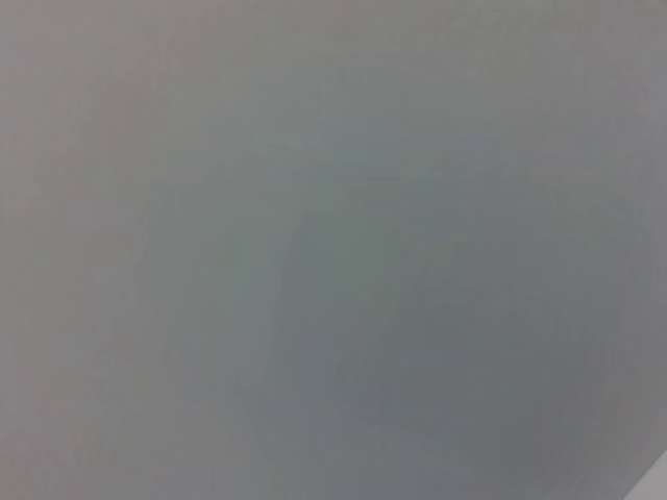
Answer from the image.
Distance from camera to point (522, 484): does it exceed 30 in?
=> no
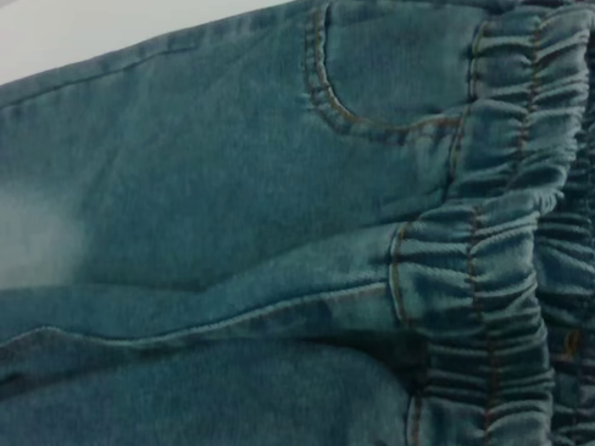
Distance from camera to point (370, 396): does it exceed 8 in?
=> yes
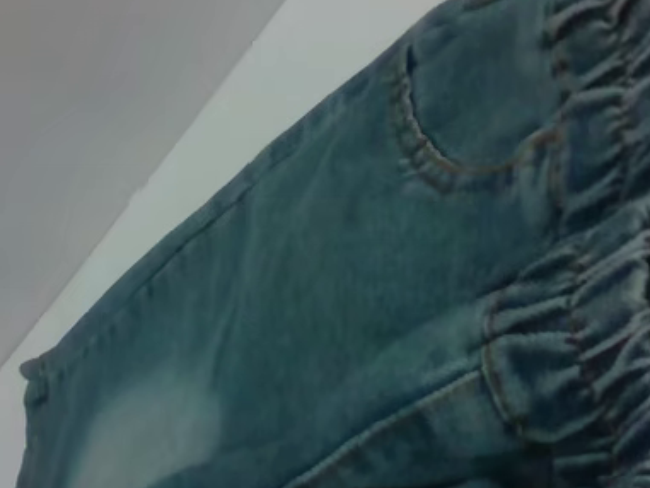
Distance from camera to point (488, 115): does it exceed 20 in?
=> no
